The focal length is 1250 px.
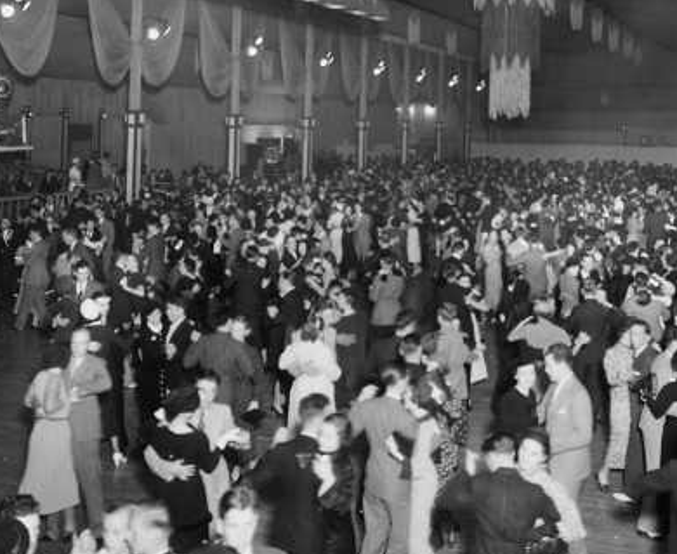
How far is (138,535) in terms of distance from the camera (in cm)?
434

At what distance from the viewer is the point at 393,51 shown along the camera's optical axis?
35.2 m

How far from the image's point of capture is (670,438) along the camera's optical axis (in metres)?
7.11

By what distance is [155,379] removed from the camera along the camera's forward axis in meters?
9.21

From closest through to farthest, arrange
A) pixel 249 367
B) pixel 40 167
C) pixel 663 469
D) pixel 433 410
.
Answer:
pixel 663 469 → pixel 433 410 → pixel 249 367 → pixel 40 167

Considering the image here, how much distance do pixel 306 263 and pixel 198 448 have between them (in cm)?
615

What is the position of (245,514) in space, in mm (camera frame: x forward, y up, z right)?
(4537, -862, -335)

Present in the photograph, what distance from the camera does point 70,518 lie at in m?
7.26

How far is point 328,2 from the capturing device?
1762 centimetres

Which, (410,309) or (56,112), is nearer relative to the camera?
(410,309)

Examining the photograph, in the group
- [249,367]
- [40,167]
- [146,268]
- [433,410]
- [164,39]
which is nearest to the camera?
[433,410]

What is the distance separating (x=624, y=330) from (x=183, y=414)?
3.86 m

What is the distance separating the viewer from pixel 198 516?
600 centimetres

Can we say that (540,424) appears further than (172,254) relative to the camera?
No

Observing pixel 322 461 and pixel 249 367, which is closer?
pixel 322 461

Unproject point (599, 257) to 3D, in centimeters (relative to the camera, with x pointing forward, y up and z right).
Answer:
(1282, 20, 272)

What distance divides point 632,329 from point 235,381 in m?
2.77

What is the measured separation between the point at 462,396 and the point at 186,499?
3.66 meters

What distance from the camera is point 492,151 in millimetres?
44363

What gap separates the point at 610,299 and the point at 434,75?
2961 cm

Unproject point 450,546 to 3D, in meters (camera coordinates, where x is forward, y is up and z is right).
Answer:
(7.81, -1.70, 0.71)

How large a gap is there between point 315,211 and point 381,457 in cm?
1209

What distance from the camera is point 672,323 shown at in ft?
28.0
